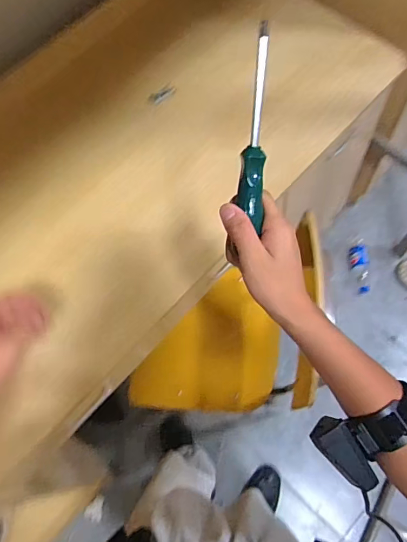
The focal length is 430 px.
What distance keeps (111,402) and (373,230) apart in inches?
42.58

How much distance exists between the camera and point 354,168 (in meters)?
1.244

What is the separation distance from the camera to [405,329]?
1369 mm

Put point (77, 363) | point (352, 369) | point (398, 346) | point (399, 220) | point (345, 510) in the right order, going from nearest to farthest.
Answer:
point (352, 369), point (77, 363), point (345, 510), point (398, 346), point (399, 220)

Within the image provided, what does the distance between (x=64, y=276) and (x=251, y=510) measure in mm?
516

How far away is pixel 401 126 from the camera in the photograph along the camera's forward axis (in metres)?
1.367

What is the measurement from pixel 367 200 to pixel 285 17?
2.407 feet

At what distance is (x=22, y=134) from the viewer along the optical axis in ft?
3.107

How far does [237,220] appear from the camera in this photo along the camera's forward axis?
0.371 metres

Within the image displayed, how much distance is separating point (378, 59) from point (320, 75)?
12.5 cm

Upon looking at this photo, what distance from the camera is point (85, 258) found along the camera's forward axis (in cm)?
83.5

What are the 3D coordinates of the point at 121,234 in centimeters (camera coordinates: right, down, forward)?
(-15.6, -7.0, 84.3)

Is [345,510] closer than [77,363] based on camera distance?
No

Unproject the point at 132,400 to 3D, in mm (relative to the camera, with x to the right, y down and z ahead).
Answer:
(-166, 310, 1033)

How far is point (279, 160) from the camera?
0.903 metres

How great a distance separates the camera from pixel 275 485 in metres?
1.204

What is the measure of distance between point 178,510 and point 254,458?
812 millimetres

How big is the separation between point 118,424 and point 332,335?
114.5cm

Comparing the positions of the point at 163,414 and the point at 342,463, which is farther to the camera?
the point at 163,414

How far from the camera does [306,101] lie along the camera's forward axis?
3.056 ft

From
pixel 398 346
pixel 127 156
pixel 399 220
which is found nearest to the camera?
pixel 127 156

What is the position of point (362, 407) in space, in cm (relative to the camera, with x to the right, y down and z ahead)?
(14.9, 12.8, 38.6)

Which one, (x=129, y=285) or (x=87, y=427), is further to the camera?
(x=87, y=427)
